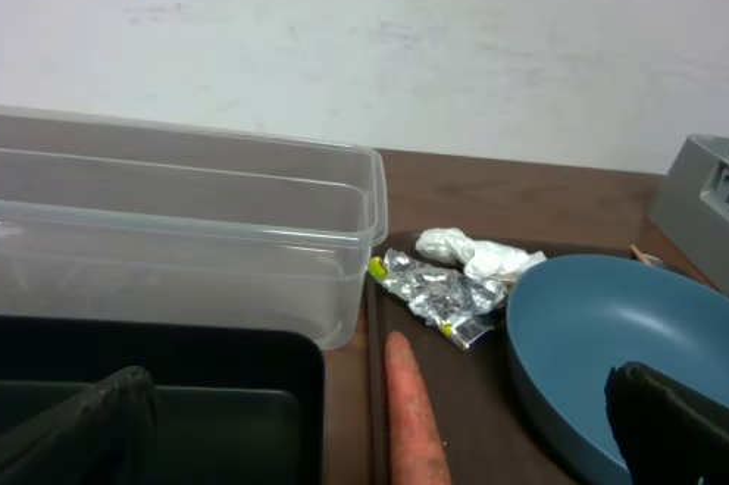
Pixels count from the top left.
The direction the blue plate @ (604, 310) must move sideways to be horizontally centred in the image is left.
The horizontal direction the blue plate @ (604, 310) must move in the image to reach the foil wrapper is left.
